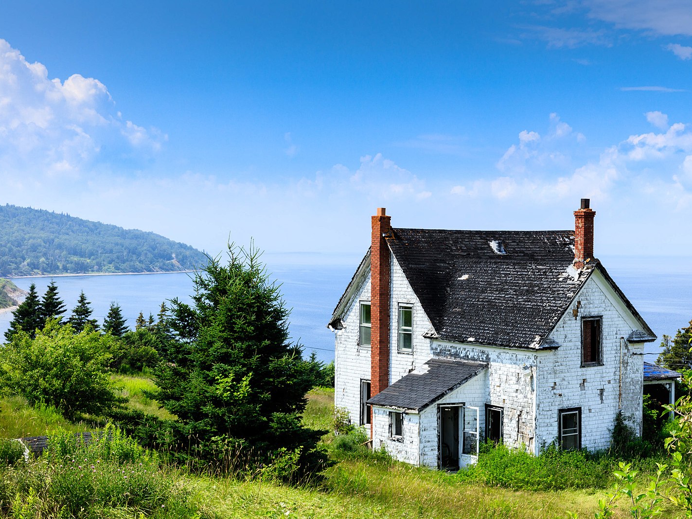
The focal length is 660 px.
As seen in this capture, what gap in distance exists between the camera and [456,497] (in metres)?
15.8

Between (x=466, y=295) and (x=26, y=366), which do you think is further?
(x=466, y=295)

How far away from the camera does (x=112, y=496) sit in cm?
879

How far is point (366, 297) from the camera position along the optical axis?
2735 cm

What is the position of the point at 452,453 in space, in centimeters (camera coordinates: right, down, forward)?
(391, 713, 2408)

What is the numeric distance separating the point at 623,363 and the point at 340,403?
11474mm

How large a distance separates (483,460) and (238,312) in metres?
11.2

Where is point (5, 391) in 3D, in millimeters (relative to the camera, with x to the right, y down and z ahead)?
(-11020, 4272, 21599)

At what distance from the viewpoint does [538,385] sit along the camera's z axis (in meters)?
21.8

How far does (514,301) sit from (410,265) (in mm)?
4387

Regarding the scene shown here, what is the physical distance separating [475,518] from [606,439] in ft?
39.4

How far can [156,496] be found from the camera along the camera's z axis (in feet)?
29.6

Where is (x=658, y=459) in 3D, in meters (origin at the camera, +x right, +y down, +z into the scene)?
(10.72, 6.86, 22.33)

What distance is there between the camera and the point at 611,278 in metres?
24.5

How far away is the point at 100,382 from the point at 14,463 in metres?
12.0

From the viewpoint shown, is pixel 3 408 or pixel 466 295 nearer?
pixel 3 408

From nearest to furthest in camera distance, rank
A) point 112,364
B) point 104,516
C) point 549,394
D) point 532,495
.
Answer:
1. point 104,516
2. point 532,495
3. point 549,394
4. point 112,364

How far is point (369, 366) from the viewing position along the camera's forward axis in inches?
1065

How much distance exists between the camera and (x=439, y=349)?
81.5 feet

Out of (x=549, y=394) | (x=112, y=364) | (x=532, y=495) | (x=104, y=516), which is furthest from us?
(x=112, y=364)

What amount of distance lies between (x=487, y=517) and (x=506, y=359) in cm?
906

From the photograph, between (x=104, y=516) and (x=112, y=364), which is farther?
(x=112, y=364)

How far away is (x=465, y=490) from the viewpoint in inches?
706
